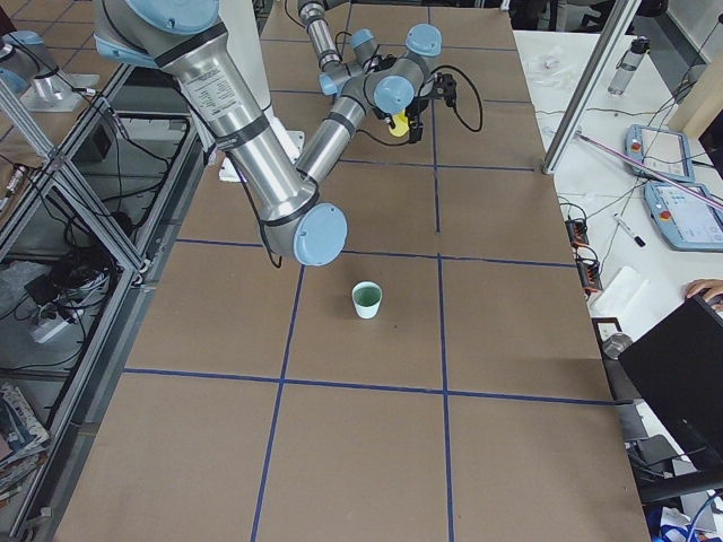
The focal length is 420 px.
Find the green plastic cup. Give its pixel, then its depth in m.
(366, 295), 1.125 m
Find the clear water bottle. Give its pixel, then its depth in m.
(630, 59), 1.803 m
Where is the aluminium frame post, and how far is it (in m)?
(618, 20), 1.020 m
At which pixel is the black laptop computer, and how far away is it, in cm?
(678, 363), 82.2 cm
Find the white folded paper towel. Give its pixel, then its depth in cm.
(619, 298), 126.2 cm
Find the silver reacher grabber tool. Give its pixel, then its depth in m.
(712, 200), 1.499 m
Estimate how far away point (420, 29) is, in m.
0.892
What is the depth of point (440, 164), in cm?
147.3
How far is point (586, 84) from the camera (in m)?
1.160
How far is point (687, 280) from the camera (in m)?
1.310
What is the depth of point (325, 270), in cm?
120.9
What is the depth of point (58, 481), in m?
1.662
